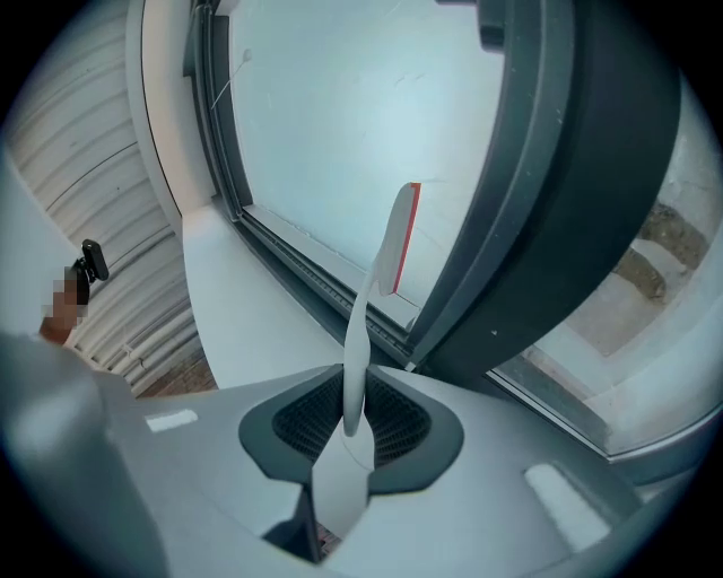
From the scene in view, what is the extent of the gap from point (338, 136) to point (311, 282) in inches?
10.05

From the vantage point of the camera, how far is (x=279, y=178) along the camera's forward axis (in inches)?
14.49

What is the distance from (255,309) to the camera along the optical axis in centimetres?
36.7

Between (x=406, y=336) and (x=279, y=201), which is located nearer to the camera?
(x=406, y=336)

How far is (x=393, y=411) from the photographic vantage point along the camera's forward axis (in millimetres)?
68

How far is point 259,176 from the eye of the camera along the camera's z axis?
442 millimetres

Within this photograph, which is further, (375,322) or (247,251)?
(247,251)

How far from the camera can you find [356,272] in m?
0.328

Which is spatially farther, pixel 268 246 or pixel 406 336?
pixel 268 246

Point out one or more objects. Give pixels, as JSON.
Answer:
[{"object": "blade", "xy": [399, 243]}, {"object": "handle", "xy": [358, 338]}]

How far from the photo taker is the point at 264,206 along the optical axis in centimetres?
52.7

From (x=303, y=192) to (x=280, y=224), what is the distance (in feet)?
0.556

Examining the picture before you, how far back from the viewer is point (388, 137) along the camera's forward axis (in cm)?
15.1

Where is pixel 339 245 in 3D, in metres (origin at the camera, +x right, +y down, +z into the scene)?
(-0.038, -0.081, 0.342)

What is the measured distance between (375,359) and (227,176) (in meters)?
0.712

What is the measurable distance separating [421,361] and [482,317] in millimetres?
121

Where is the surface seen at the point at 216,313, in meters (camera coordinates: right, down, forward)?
(-0.354, 0.072, 0.350)

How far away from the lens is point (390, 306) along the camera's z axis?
0.275 meters
